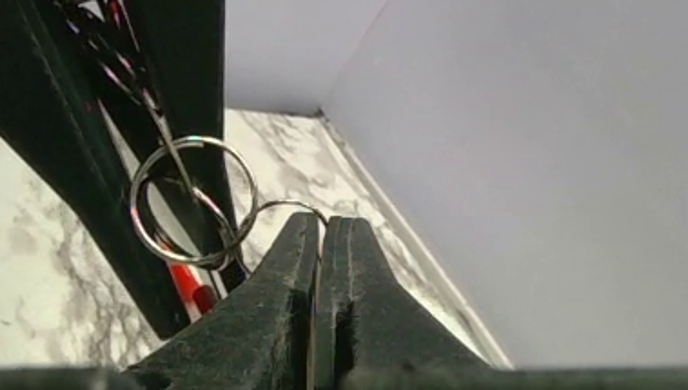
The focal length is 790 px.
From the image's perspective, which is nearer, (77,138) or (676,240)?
(77,138)

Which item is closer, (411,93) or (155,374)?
(155,374)

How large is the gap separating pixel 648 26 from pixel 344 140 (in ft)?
1.372

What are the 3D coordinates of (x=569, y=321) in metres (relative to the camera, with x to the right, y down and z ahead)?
(0.225, 0.126, 0.792)

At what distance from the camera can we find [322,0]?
0.926 meters

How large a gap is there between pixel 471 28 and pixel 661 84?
24.0 cm

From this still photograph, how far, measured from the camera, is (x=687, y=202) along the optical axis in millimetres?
695

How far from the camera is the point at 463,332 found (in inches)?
33.13

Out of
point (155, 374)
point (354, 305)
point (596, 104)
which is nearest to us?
point (155, 374)

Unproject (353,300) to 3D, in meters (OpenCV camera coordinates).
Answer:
(0.001, 0.013, 0.101)

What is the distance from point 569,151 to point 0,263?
1.726 feet

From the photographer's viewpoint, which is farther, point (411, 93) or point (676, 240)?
point (411, 93)

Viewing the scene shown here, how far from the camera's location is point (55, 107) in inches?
5.08

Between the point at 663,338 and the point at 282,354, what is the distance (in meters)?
0.705

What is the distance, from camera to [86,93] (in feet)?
0.457

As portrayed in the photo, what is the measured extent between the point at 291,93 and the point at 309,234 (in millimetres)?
899

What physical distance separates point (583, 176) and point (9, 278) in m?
0.523

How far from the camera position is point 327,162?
0.943m

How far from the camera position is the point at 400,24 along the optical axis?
3.144 feet

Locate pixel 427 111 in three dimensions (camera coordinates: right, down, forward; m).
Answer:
(0.099, -0.099, 0.926)

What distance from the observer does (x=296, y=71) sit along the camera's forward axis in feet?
3.260

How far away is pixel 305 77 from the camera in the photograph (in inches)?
39.73

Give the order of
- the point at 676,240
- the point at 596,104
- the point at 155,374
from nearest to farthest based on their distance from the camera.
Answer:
the point at 155,374 → the point at 676,240 → the point at 596,104
